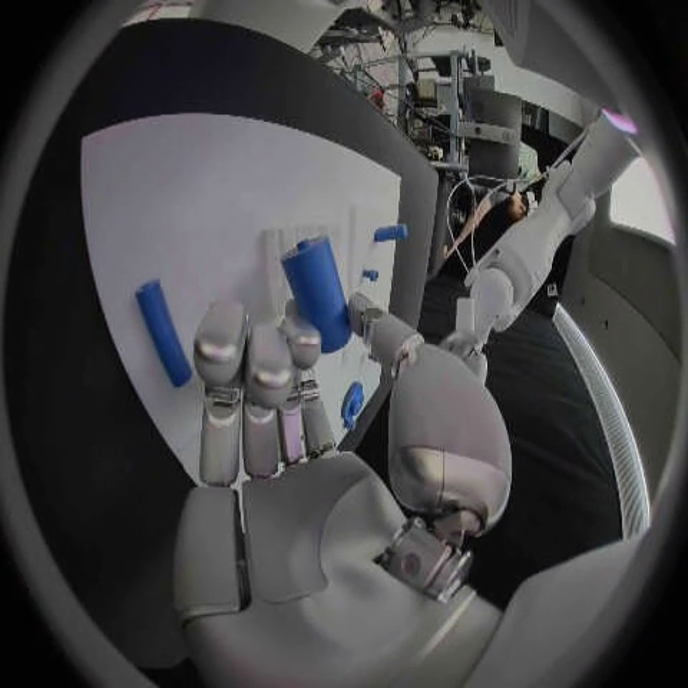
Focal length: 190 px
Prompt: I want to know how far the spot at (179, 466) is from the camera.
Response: Looks like 112 mm.

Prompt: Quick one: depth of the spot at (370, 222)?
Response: Looks like 234 mm.

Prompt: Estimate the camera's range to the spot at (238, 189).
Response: Looks like 101 mm.

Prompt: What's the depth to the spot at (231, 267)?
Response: Maybe 114 mm.

